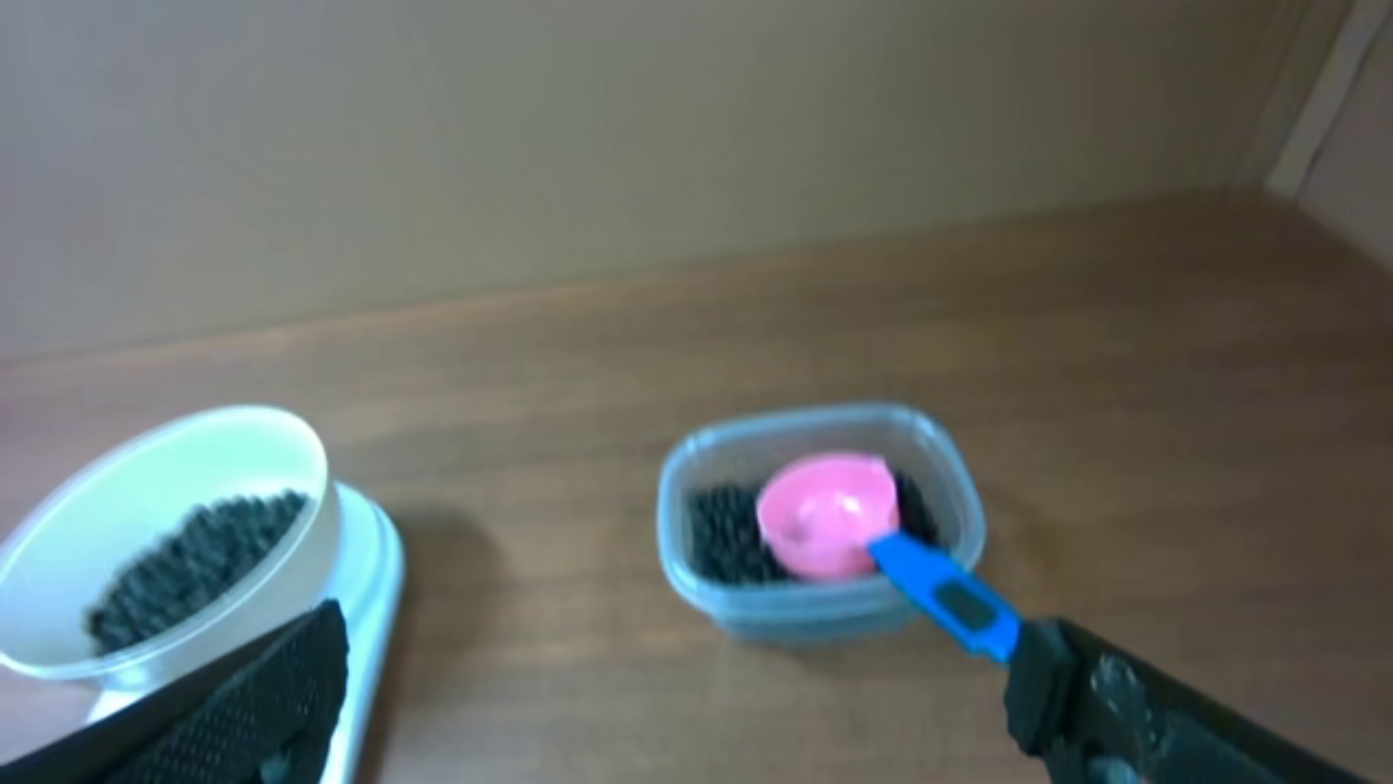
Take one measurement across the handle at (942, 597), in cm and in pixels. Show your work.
Physical span ≈ 2.4 cm
Edge pixels: (929, 613), (966, 573)
Span in the image = √((966 − 929)² + (613 − 573)²) = 54 px
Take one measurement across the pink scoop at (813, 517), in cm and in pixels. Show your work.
Physical span ≈ 7.4 cm
Edge pixels: (758, 517), (897, 517)
Span in the image = 897 − 758 = 139 px
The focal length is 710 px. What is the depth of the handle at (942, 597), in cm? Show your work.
Depth = focal length × physical span / span in the image = 710 × 2.4 / 54 = 31.6 cm
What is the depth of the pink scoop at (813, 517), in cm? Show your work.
Depth = focal length × physical span / span in the image = 710 × 7.4 / 139 = 37.8 cm
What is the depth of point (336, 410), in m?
0.58
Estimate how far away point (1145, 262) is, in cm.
57.9
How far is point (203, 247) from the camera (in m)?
0.63
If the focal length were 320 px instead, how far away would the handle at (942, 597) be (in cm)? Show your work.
Depth = focal length × physical span / span in the image = 320 × 2.4 / 54 = 14.2 cm
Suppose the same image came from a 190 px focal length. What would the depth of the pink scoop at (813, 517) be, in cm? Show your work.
Depth = focal length × physical span / span in the image = 190 × 7.4 / 139 = 10.1 cm
